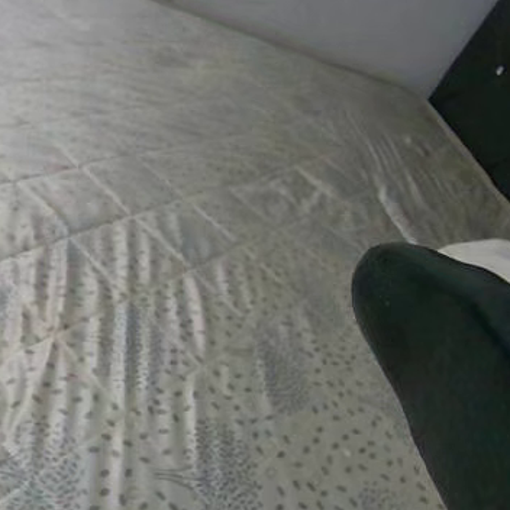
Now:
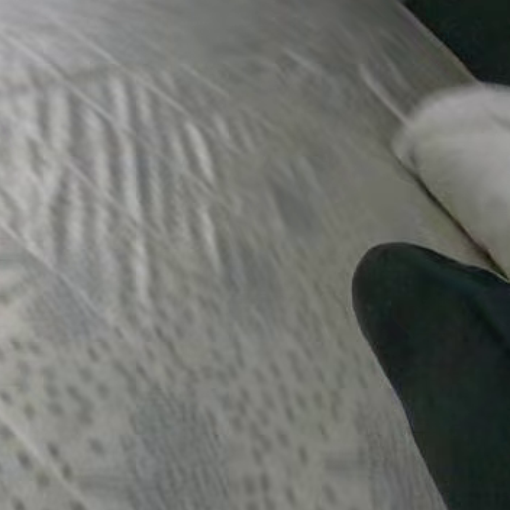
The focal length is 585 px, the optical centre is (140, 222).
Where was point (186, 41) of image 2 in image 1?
[198, 170]
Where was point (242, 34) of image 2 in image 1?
[258, 156]
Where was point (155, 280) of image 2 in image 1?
[130, 481]
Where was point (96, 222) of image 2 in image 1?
[79, 410]
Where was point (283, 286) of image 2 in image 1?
[260, 482]
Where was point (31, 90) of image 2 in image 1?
[33, 248]
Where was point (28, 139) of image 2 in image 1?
[23, 310]
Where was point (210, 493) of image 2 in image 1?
out of view
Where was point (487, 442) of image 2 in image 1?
on the gripper
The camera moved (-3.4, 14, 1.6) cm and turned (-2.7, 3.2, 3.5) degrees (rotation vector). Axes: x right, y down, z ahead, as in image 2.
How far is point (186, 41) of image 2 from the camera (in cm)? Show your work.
Match in image 1: (198, 170)
Lens distortion: small
Corrected for the turn = (198, 170) rotated by (2.7, -3.2, -3.5) degrees = (161, 140)
Parallax in y = 140 - 41 = 99 px
Pixels from centre = 140 - 222 = -82 px
Depth = (focal length × move down - pixels from centre × move ahead) / parallax = (585 × 14 - (-82) × 1.6) / 99 = (8190 - (-131.2)) / 99 = 8321.2 / 99 = 84.1 cm
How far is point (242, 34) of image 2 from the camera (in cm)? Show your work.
Match in image 1: (258, 156)
Lens distortion: small
Corrected for the turn = (258, 156) rotated by (2.7, -3.2, -3.5) degrees = (220, 123)
Parallax in y = 123 - 34 = 89 px
Pixels from centre = 123 - 222 = -99 px
Depth = (focal length × move down - pixels from centre × move ahead) / parallax = (585 × 14 - (-99) × 1.6) / 89 = (8190 - (-158.4)) / 89 = 8348.4 / 89 = 93.8 cm
